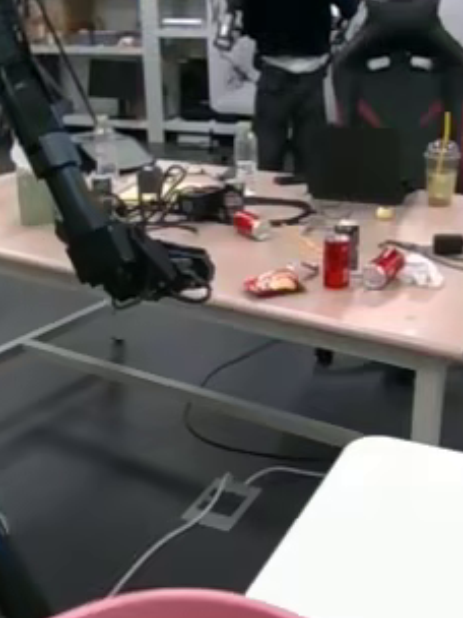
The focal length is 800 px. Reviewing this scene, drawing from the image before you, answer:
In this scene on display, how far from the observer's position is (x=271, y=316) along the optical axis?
4.917ft

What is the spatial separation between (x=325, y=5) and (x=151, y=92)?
128.46 inches

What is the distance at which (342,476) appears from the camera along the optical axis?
792mm

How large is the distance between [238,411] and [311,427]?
0.855ft

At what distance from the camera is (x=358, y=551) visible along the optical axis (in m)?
0.681

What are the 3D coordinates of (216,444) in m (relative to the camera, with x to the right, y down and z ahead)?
(-0.047, 0.425, 2.485)

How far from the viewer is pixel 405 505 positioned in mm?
744

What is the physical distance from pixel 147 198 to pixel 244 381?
86.2 centimetres

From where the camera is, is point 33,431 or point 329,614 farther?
point 33,431

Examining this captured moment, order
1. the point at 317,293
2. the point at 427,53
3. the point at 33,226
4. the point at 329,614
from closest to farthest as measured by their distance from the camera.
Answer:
the point at 329,614, the point at 317,293, the point at 33,226, the point at 427,53

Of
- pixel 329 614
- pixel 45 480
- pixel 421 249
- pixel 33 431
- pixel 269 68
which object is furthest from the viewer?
pixel 269 68

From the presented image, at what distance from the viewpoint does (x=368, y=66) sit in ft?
9.964

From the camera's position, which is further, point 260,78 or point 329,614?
point 260,78

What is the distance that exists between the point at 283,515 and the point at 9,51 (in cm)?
167.1

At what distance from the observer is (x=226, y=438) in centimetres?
250.8

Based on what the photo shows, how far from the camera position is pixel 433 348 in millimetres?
1328

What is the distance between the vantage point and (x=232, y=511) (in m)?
2.138

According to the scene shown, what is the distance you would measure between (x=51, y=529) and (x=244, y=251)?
923mm

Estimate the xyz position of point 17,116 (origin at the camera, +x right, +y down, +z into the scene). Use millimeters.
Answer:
(-169, -151, 647)

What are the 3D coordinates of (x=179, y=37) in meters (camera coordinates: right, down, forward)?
(-0.447, -2.362, 7.131)

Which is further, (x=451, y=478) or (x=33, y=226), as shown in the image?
(x=33, y=226)

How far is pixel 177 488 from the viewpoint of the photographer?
2265 millimetres

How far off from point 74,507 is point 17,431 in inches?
21.22
